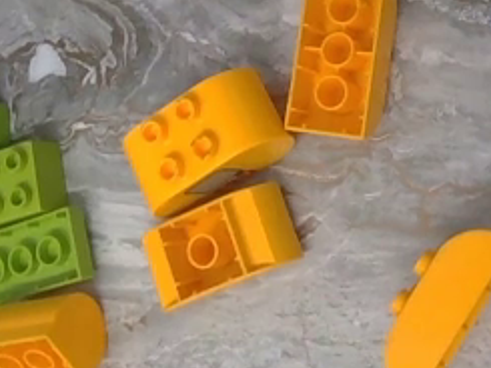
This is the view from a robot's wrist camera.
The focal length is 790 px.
Split the photo with one vertical cut so the small orange lego at 221,131 and the curved orange lego at 461,275 land in different parts: is the small orange lego at 221,131 in the right or left part? Answer in JSON.
Answer:
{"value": "left"}
Does the curved orange lego at 461,275 fall inside the left half of the frame? Answer in JSON.
Answer:
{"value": "no"}
In standard image coordinates, where y grows downward, which of the small orange lego at 221,131 or the curved orange lego at 461,275 has the smaller y value? Answer in JSON.
Answer:
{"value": "the small orange lego"}
If the small orange lego at 221,131 stays put and the lime green brick at 39,255 is nudged sideways toward it, is the lime green brick at 39,255 nudged left or right? Answer in JSON.
Answer:
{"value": "right"}
